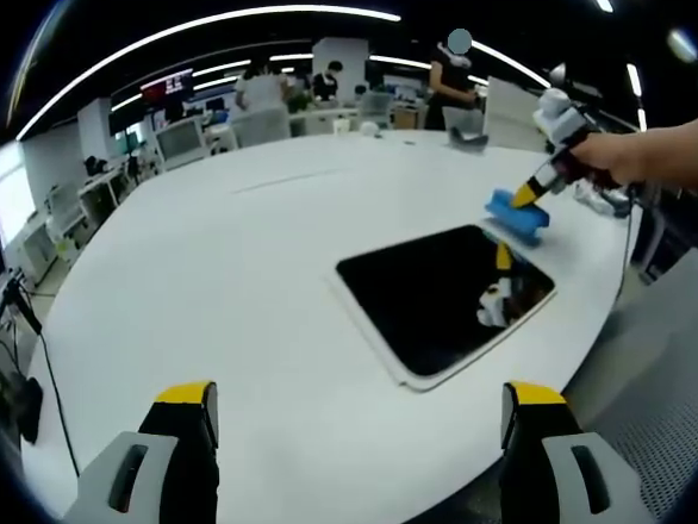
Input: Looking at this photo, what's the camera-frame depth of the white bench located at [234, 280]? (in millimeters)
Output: 276mm
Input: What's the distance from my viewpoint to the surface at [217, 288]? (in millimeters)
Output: 265mm
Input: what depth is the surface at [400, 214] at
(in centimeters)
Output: 39.2cm
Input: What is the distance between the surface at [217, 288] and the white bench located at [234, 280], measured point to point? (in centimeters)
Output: 2.3cm
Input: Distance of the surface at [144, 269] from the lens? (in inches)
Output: 11.9in
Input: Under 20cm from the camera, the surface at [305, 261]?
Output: No
